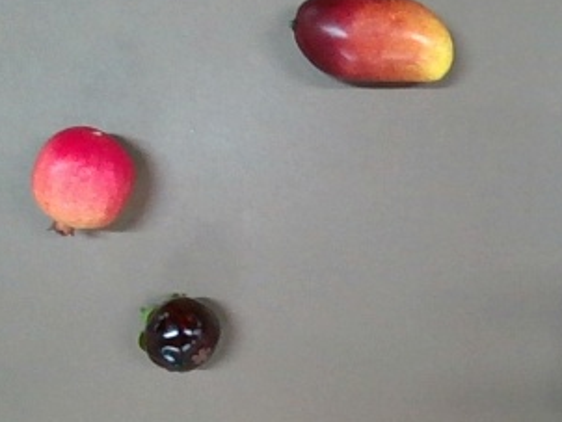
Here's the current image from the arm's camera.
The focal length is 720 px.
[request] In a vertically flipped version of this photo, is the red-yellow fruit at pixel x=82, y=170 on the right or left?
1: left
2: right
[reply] 1
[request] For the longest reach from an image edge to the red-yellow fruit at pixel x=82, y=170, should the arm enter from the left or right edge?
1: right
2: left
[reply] 1
